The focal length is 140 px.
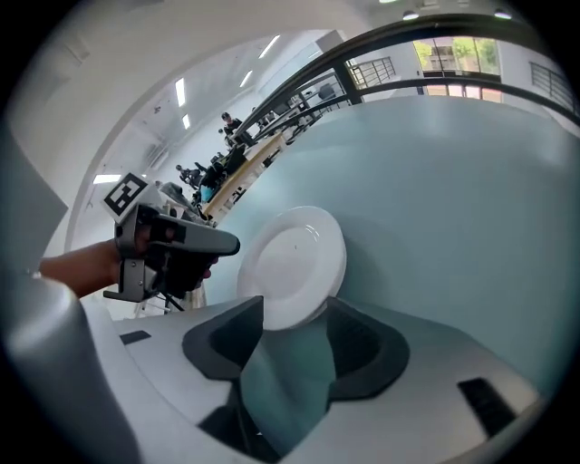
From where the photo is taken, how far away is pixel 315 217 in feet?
0.535

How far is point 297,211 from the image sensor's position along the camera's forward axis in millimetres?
186

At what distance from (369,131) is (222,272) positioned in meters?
0.465

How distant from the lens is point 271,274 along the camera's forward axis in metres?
0.156

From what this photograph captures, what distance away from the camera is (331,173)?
9.70 inches

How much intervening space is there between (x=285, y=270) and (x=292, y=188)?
194 millimetres

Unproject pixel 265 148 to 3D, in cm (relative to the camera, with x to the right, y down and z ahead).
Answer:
(-18.7, -61.4, 91.2)

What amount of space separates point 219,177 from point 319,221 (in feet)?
3.711

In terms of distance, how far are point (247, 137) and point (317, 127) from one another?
150.7cm

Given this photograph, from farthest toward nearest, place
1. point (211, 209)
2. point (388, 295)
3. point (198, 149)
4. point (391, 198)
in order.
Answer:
point (198, 149), point (211, 209), point (391, 198), point (388, 295)

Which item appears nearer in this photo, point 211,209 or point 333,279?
point 333,279

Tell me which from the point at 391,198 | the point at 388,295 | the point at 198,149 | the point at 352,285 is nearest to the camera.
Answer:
the point at 388,295

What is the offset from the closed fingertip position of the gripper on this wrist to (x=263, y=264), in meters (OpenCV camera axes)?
(-0.026, -0.014, 0.052)

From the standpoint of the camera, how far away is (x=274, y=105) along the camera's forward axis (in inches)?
32.74

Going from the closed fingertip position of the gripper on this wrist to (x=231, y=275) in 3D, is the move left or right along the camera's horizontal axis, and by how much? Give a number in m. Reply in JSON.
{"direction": "left", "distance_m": 0.112}

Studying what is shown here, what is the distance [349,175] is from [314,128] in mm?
411

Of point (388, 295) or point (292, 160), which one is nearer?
point (388, 295)

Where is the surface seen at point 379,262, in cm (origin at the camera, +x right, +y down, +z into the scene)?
(8.8, 3.1, 12.3)

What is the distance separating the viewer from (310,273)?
0.134 meters

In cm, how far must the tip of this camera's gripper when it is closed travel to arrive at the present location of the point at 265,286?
4.9

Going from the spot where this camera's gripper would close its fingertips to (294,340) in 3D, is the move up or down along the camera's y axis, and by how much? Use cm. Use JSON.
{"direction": "down", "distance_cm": 6.6}

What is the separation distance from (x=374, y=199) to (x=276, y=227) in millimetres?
140

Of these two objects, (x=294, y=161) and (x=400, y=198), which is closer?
(x=400, y=198)

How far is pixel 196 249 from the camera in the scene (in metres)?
0.139

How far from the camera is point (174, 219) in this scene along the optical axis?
128mm

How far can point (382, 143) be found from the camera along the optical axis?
20.9 cm

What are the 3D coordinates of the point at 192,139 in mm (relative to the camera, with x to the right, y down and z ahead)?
(-4302, -4020, 4527)
